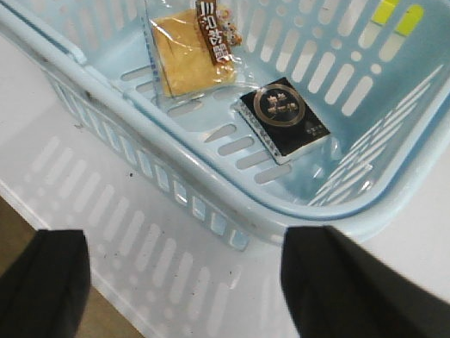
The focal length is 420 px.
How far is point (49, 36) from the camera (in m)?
0.24
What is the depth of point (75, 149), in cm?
41.5
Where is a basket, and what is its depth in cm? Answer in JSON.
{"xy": [357, 29], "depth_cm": 33.9}
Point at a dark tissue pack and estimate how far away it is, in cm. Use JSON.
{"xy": [291, 130], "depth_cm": 39.0}
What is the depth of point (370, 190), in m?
0.20
